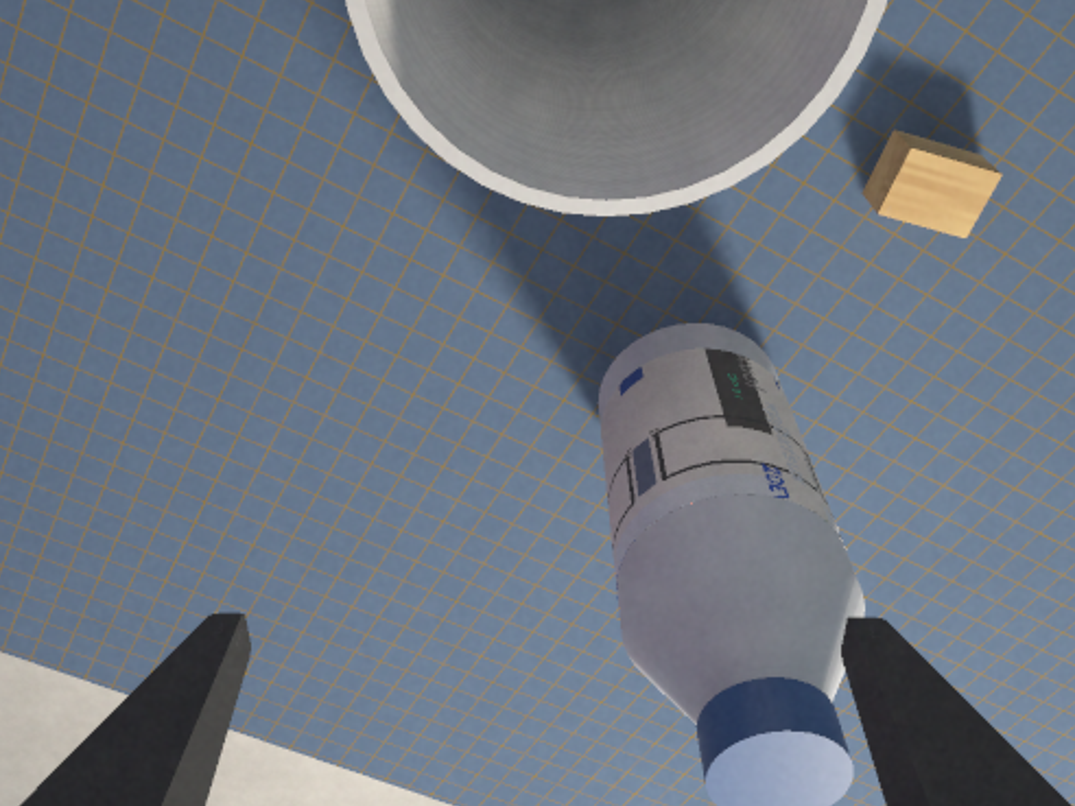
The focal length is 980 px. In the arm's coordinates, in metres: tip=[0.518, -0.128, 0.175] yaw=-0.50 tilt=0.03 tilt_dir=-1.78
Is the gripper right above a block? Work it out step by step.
Block: pixel (931, 184)
Where the gripper would land: (537, 184)
Gap right in the picture ≈ 0.105 m
Gap up in the picture ≈ 0.005 m
Picture right, in the arm's axes = (cos(yaw), sin(yaw)) = (cos(-0.50), sin(-0.50)) = (0.878, -0.479)
Picture up, in the arm's axes = (-sin(yaw), cos(yaw)) = (0.479, 0.878)
Move = gap right × picture right + gap up × picture up = 0.105 × (0.878, -0.479) + 0.005 × (0.479, 0.878) = (0.095, -0.046) m
Goal = tip + move = (0.518, -0.128) + (0.095, -0.046) = (0.613, -0.174) m
Distance to move = √(0.095² + (-0.046)²) = 0.106 m
Lined up (within 0.02 m)? 0.106 ≥ 0.02, so no
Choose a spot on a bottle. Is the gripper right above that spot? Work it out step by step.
Bottle: pixel (728, 566)
Where the gripper would land: (537, 184)
Gap right in the picture ≈ 0.041 m
Gap up in the picture ≈ -0.050 m
Picture right, in the arm's axes = (cos(yaw), sin(yaw)) = (cos(-0.50), sin(-0.50)) = (0.878, -0.479)
Picture up, in the arm's axes = (-sin(yaw), cos(yaw)) = (0.479, 0.878)
Move = gap right × picture right + gap up × picture up = 0.041 × (0.878, -0.479) + (-0.050) × (0.479, 0.878) = (0.012, -0.064) m
Goal = tip + move = (0.518, -0.128) + (0.012, -0.064) = (0.530, -0.192) m
Distance to move = √(0.012² + (-0.064)²) = 0.065 m
Lined up (within 0.02 m)? 0.065 ≥ 0.02, so no
